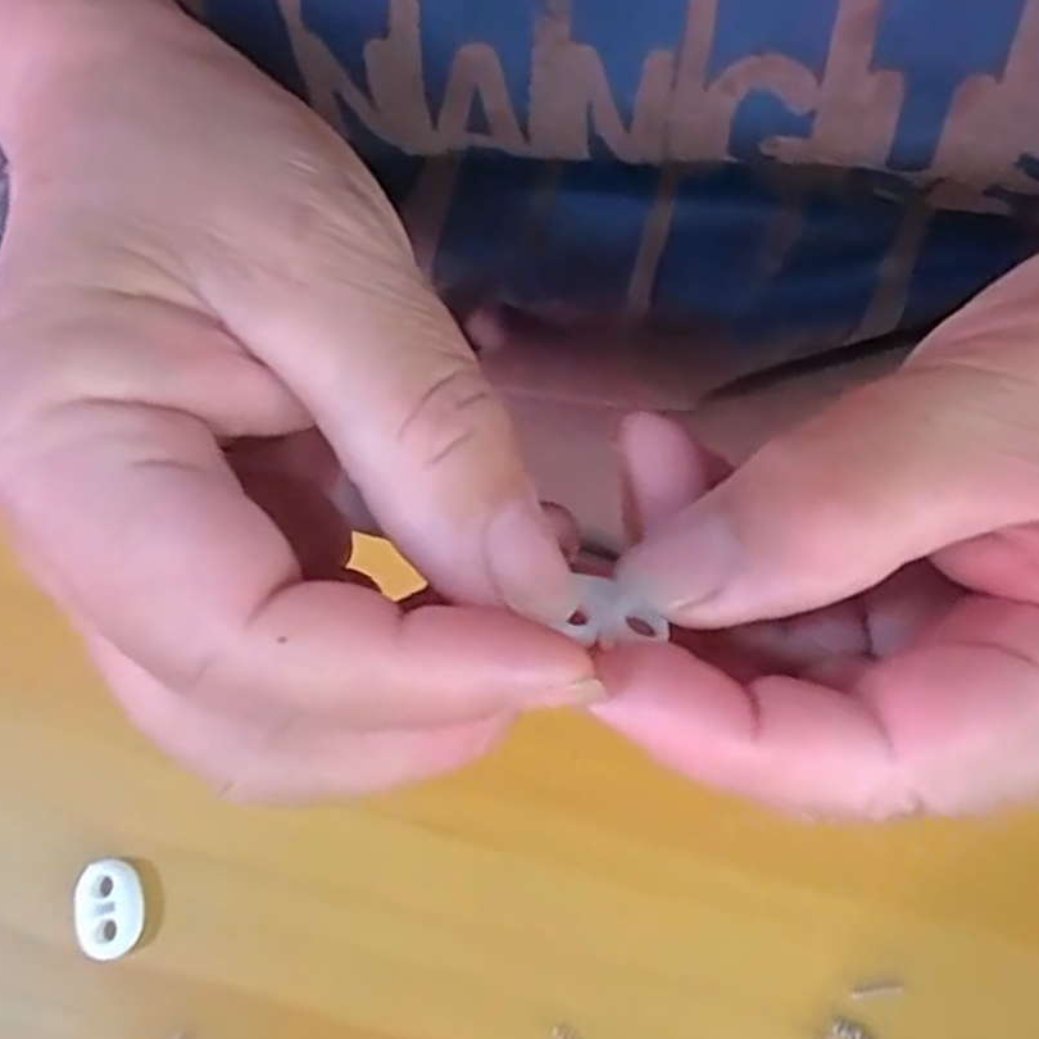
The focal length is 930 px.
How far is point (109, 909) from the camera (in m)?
0.224
